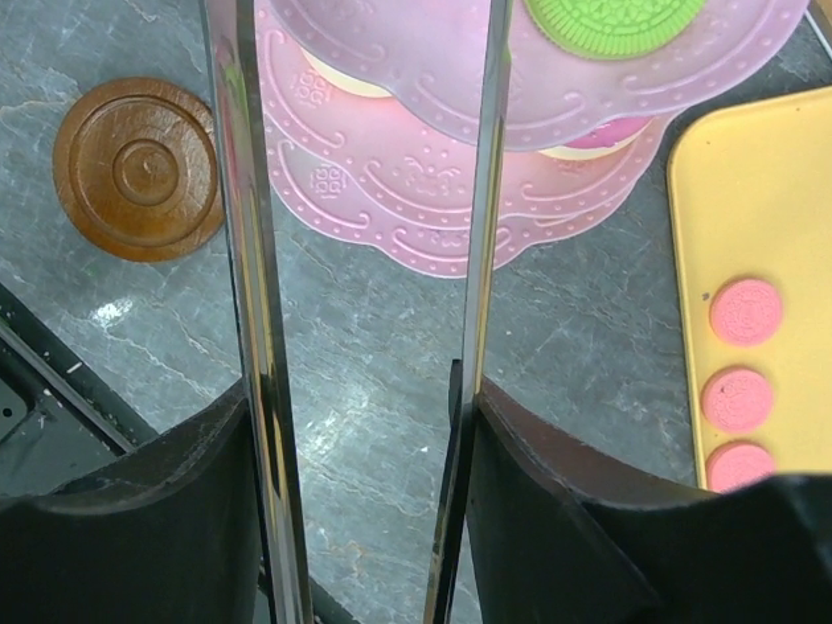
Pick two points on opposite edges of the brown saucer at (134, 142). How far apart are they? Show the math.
Actual span ≈ 10.8 cm
Edges: (124, 78), (147, 261)
Span in pixels = √((147 − 124)² + (261 − 78)²) = 184 px
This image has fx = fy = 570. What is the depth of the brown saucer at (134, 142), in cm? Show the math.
Depth = focal length × actual span / span in pixels = 570 × 10.8 / 184 = 33.5 cm
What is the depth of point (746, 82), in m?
0.34
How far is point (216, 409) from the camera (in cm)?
11.1
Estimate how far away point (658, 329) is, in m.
0.37
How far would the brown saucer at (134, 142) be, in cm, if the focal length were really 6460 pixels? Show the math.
Depth = focal length × actual span / span in pixels = 6460 × 10.8 / 184 = 379.2 cm
